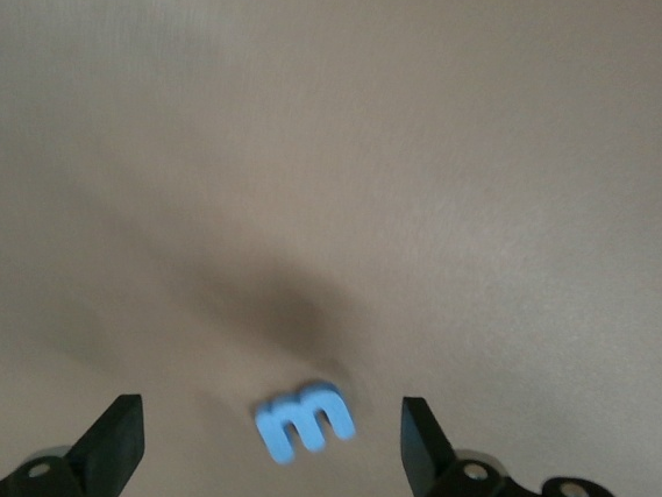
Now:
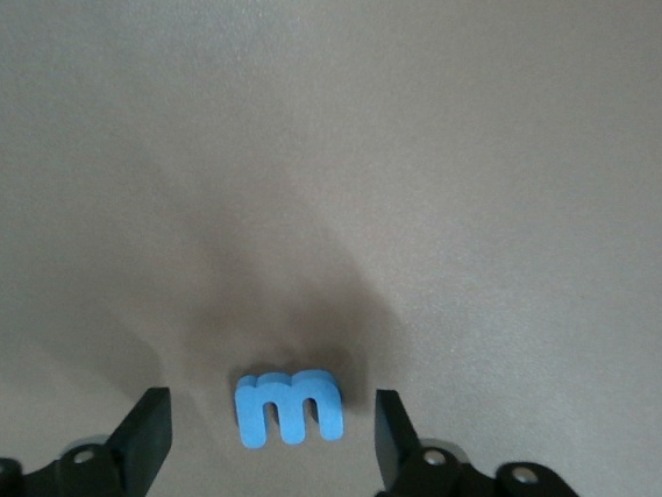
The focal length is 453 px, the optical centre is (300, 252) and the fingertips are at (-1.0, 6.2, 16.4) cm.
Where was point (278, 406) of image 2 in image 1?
[294, 422]
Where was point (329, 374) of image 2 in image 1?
[329, 383]
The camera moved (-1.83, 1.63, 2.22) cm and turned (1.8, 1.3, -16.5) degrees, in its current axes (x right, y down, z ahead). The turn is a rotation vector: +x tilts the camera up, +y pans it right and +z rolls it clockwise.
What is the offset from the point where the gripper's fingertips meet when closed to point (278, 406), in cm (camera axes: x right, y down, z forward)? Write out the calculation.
Match in image 1: (294, 422)
Lens distortion: small
With the camera's turn undone = (294, 422) rotated by (-1.8, -1.3, 16.5) degrees = (233, 428)
Disparity in x = 233 - 278 = -45 px
Pixels from centre = 233 - 300 = -67 px
Depth = (focal length × move right - pixels from centre × move ahead) / disparity = (453 × (-1.83) - (-67) × 2.22) / (-45) = (-828.99 - (-148.74)) / (-45) = -680.25 / (-45) = 15.1 cm
Right of the camera = (x - centre x) × depth / focal length = (278 - 300) × 15.1 / 453 = -0.7 cm
Down from the camera = (y - centre y) × depth / focal length = (406 - 252) × 15.1 / 453 = 5.1 cm
From the fingertips = (right, down, depth) - fingertips = (-0.7, 5.1, 15.1) - (-1.0, 6.2, 16.4) = (0.3, -1.1, -1.3) cm
Between the fingers? maybe
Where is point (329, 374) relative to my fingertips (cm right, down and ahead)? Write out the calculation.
Match in image 1: (329, 383)
Lens distortion: small
With the camera's turn undone = (329, 383) rotated by (-1.8, -1.3, 16.5) degrees = (278, 400)
Disparity in x = 278 - 329 = -51 px
Pixels from centre = 278 - 300 = -22 px
Depth = (focal length × move right - pixels from centre × move ahead) / disparity = (453 × (-1.83) - (-22) × 2.22) / (-51) = (-828.99 - (-48.84)) / (-51) = -780.15 / (-51) = 15.3 cm
Right of the camera = (x - centre x) × depth / focal length = (329 - 300) × 15.3 / 453 = 1.0 cm
Down from the camera = (y - centre y) × depth / focal length = (374 - 252) × 15.3 / 453 = 4.1 cm
From the fingertips = (right, down, depth) - fingertips = (1.0, 4.1, 15.3) - (-1.0, 6.2, 16.4) = (2.0, -2.1, -1.1) cm
Between the fingers? no
